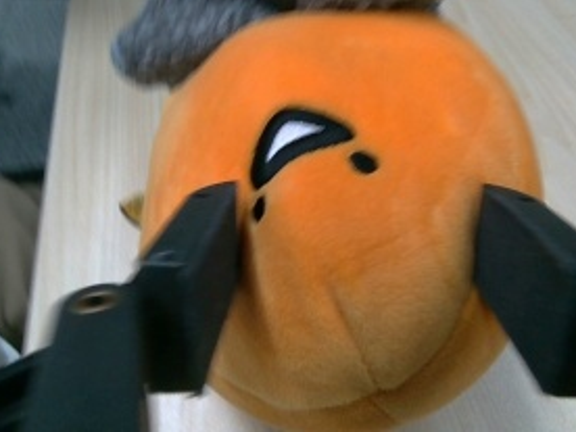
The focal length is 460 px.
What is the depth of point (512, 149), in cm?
10.7
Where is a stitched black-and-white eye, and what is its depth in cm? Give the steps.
Location: (297, 140)
Endpoints: (255, 157), (331, 117)
Span in the image = √((331 − 255)² + (157 − 117)²) = 86 px
Physical span ≈ 1.9 cm
Distance from the camera = focal length × physical span ÷ span in the image = 460 × 1.9 ÷ 86 = 10.2 cm
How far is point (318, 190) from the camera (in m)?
0.090
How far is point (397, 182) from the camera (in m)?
0.094
